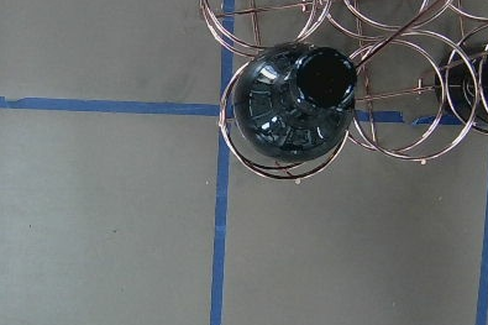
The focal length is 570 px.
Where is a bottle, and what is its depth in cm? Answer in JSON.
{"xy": [293, 100], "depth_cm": 24.7}
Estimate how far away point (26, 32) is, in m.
0.484
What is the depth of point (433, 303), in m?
0.509
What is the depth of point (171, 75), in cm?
48.8
